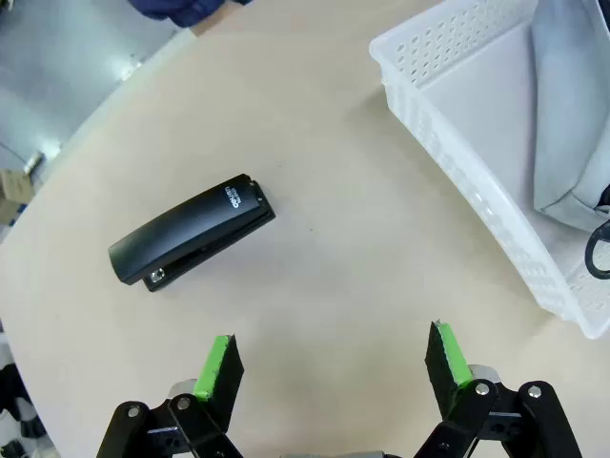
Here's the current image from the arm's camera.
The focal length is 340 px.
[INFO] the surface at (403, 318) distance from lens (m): 0.233
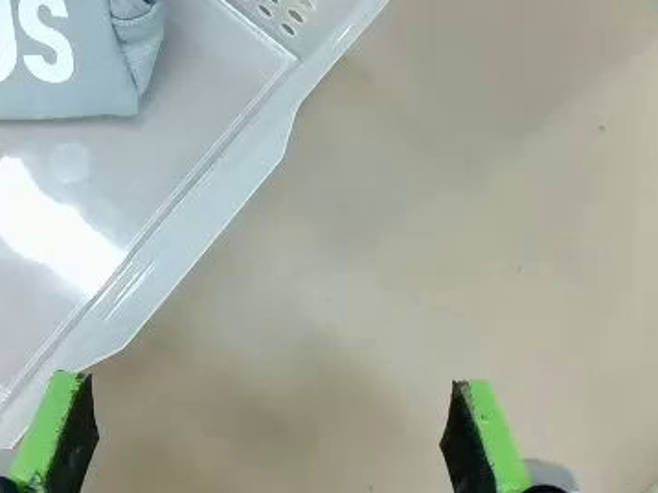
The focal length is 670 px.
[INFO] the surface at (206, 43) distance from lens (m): 0.256
